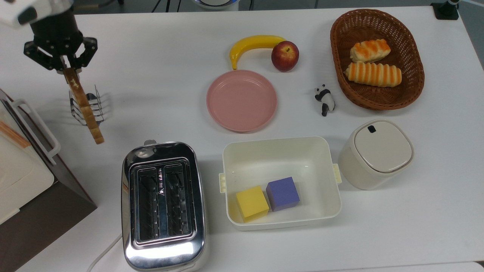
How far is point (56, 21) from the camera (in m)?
0.570
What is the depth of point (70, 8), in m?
0.598
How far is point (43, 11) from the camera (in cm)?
53.6
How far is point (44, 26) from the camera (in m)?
0.569
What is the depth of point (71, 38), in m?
0.627
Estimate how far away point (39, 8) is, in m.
0.528
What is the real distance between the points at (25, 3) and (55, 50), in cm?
12.7
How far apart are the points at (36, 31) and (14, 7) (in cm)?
7.9
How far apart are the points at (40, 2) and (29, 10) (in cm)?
2.0
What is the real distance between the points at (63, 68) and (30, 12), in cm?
16.5
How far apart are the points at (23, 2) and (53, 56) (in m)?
0.142
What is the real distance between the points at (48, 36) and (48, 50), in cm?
4.8
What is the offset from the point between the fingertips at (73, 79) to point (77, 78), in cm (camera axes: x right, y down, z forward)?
1.5, -0.1, -1.4
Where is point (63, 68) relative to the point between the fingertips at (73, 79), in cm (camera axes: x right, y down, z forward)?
0.2, -1.5, -4.3
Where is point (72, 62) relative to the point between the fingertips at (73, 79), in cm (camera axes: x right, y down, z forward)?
2.2, -2.6, -4.8
